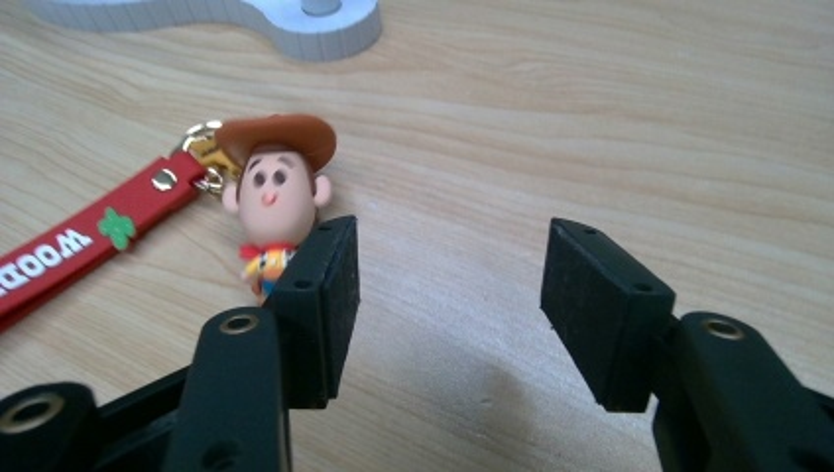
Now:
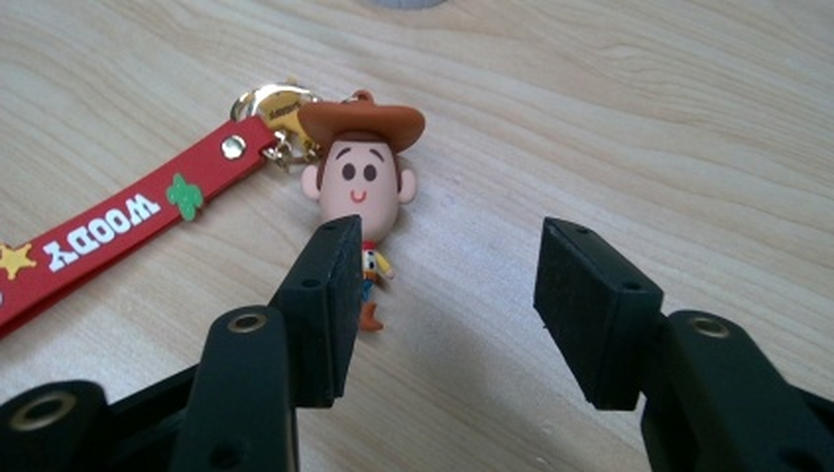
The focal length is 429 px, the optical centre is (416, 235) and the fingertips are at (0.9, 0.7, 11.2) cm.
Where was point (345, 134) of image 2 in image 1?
[257, 148]
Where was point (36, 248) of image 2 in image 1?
out of view
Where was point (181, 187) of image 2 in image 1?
[113, 220]
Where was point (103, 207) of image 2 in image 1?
[32, 244]
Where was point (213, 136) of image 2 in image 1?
[144, 172]
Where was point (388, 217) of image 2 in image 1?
[303, 218]
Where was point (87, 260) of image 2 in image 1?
[16, 295]
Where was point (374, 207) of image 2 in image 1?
[285, 208]
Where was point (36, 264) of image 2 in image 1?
out of view
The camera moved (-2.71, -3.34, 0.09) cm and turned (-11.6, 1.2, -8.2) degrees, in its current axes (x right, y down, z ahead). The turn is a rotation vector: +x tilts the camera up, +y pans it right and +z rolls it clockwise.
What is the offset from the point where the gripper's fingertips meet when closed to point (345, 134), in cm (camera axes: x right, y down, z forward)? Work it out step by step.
Same point in image 1: (257, 148)
Lens distortion: small
Without the rotation = (257, 148) rotated by (11.6, -1.2, 8.2) degrees = (257, 26)
Parallax in y = 26 - 134 = -108 px
Pixels from centre = 26 - 235 = -209 px
Depth = (focal length × move down - pixels from centre × move ahead) / parallax = (429 × (-3.34) - (-209) × 0.09) / (-108) = (-1432.86 - (-18.81)) / (-108) = -1414.05 / (-108) = 13.1 cm
Right of the camera = (x - centre x) × depth / focal length = (345 - 416) × 13.1 / 429 = -2.2 cm
Down from the camera = (y - centre y) × depth / focal length = (134 - 235) × 13.1 / 429 = -3.1 cm
From the fingertips = (right, down, depth) - fingertips = (-2.2, -3.1, 13.1) - (0.9, 0.7, 11.2) = (-3.1, -3.8, 1.9) cm
Between the fingers? no
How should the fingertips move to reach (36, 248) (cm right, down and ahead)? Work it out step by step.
Same point in image 1: out of view, so can't triangulate
Estimated depth ≈ 12.2 cm
Right of the camera = (x - centre x) × depth / focal length = (36 - 416) × 12.2 / 429 = -10.8 cm
Down from the camera = (y - centre y) × depth / focal length = (248 - 235) × 12.2 / 429 = 0.4 cm
From the fingertips = (right, down, depth) - fingertips = (-10.8, 0.4, 12.2) - (0.9, 0.7, 11.2) = (-11.7, -0.3, 1.0) cm
Between the fingers? no
